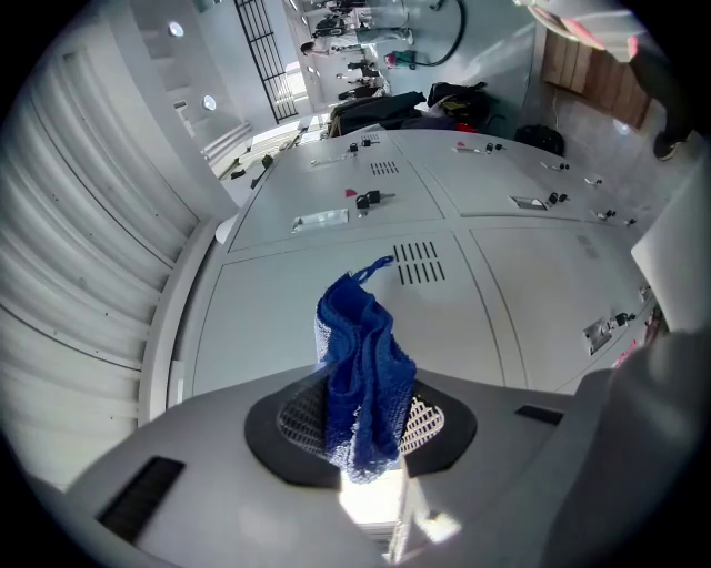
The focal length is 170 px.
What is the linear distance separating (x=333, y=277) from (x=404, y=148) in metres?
0.490

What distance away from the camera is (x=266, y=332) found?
20.0 cm

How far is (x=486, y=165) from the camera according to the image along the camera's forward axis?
13.36 inches

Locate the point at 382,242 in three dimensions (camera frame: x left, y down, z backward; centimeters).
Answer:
(-4.1, -5.9, -24.6)

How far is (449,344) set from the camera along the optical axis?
0.527 ft

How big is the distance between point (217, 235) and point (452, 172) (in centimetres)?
63.9

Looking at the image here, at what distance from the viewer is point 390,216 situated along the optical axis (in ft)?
0.894

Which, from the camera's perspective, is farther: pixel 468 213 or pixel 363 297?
pixel 468 213

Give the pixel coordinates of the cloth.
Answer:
(361, 367)

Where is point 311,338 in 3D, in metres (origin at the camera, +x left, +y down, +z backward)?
(0.052, 0.068, -0.188)

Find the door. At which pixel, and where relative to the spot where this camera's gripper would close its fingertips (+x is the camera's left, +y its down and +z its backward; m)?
[257,323], offset (0.144, 0.004, -0.099)

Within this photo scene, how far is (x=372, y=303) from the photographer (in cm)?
12.9

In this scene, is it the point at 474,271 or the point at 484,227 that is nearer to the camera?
the point at 474,271

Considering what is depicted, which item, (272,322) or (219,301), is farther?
(219,301)

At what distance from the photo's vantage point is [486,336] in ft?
0.511

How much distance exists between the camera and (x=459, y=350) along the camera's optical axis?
15.6 centimetres

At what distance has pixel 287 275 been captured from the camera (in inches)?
9.48

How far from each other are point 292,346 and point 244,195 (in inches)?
71.42

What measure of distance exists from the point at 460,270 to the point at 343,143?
602 mm
